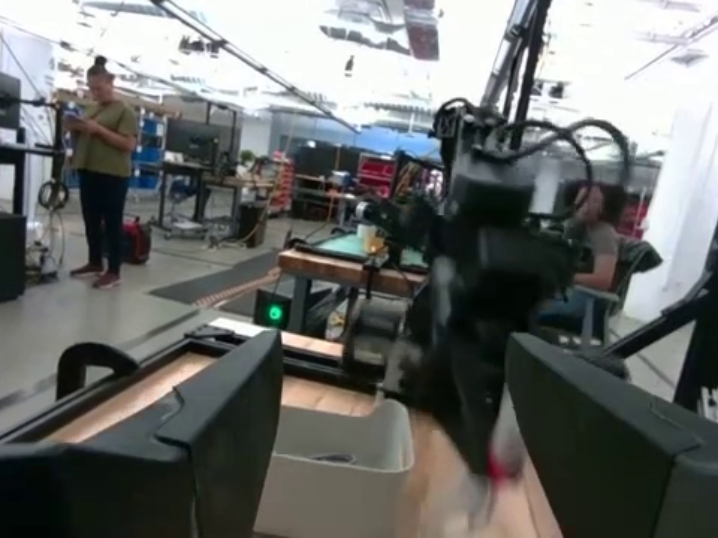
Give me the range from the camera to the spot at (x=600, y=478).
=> Approximately 2.8 in.
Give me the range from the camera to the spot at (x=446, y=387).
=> Approximately 12.0 in.
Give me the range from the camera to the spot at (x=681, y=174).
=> Approximately 160.1 in.
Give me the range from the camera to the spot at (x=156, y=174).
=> Approximately 213.5 in.
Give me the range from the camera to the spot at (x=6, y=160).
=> Approximately 142.3 in.
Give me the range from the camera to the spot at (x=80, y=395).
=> Approximately 22.3 in.
